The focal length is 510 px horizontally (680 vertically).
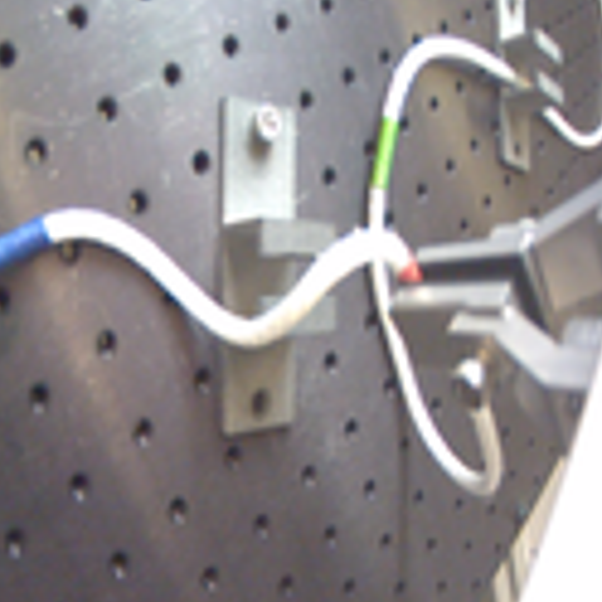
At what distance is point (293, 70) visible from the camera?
7.28 inches

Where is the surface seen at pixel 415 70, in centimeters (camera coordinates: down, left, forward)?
(-7.7, -5.0, 21.3)

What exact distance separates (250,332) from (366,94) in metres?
0.100

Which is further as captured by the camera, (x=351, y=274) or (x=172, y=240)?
(x=351, y=274)

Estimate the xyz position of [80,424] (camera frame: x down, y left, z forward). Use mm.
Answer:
(28, 66, 142)

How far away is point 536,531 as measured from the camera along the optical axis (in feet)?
2.874

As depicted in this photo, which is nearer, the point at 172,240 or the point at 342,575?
the point at 172,240

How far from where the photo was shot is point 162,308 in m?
0.158

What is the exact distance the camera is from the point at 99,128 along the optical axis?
14.4cm

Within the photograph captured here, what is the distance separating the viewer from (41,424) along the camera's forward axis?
135 millimetres

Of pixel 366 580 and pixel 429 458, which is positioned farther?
pixel 429 458

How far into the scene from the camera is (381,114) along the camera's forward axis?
212 millimetres

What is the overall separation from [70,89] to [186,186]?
45 millimetres

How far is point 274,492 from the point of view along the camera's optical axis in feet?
0.602

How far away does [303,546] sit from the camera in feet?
0.631

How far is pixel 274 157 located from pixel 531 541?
3.006 ft

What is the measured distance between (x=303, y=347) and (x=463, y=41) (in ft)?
0.510

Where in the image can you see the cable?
(172, 274)
